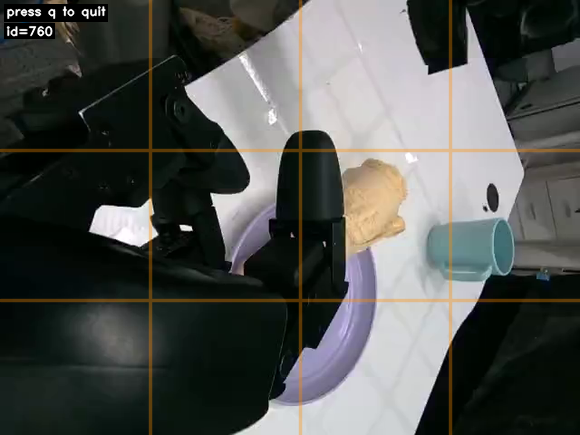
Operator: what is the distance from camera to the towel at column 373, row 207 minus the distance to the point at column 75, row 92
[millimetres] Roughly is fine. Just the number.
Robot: 319
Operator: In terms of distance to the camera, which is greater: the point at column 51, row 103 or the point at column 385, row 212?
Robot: point at column 385, row 212
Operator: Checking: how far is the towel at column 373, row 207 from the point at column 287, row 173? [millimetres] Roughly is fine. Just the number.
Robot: 286
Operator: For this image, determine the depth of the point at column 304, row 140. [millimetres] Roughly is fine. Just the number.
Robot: 124
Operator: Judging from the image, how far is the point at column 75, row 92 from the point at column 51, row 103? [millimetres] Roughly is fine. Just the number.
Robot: 5
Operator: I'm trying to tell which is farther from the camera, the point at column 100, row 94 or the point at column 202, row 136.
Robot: point at column 202, row 136
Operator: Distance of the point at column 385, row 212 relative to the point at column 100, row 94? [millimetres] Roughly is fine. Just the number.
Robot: 362
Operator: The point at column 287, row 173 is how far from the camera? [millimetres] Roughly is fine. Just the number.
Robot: 121
